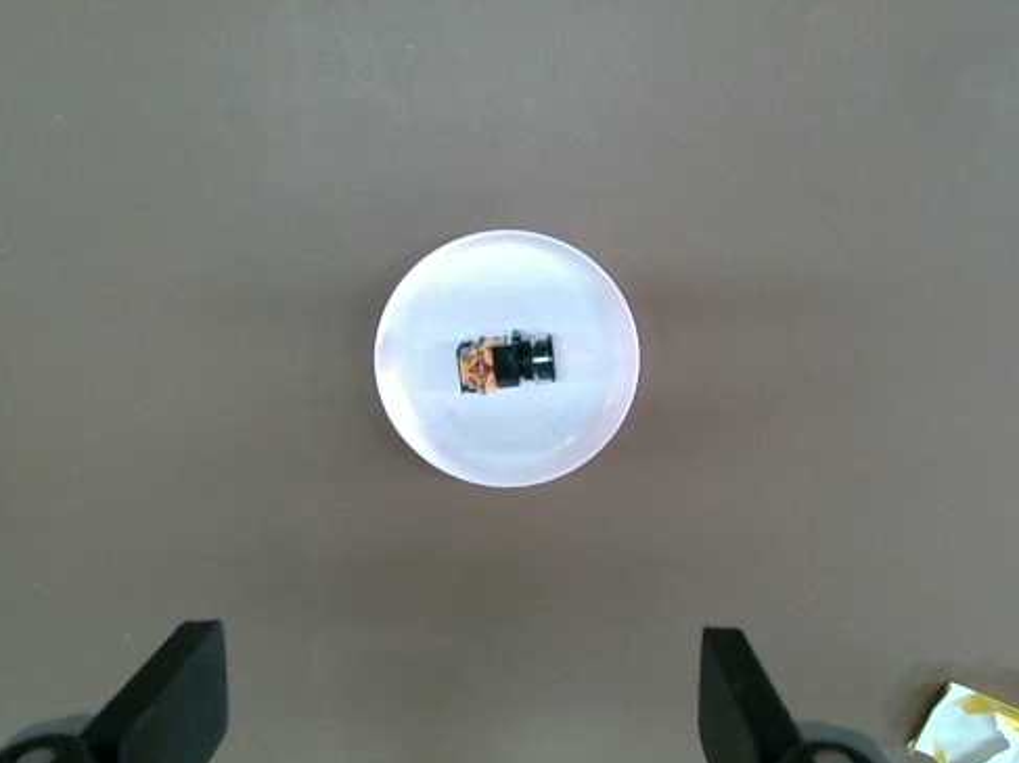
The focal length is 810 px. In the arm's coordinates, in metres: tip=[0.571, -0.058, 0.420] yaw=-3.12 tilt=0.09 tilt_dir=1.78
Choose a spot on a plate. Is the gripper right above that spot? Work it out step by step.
Plate: at (492, 281)
Spot straight below the gripper: (493, 318)
Gap right in the image ≈ 0.000 m
Gap up in the image ≈ 0.027 m
Image right, in the arm's axes = (cos(yaw), sin(yaw)) = (cos(-3.12), sin(-3.12)) = (-1.000, -0.022)
Image up, in the arm's axes = (-sin(yaw), cos(yaw)) = (0.022, -1.000)
Move = gap right × image right + gap up × image up = 0.000 × (-1.000, -0.022) + 0.027 × (0.022, -1.000) = (0.001, -0.027) m
Goal = tip + move = (0.571, -0.058) + (0.001, -0.027) = (0.572, -0.085) m
Distance to move = √(0.001² + (-0.027)²) = 0.027 m
Lined up (within 0.02 m)? 0.027 ≥ 0.02, so no
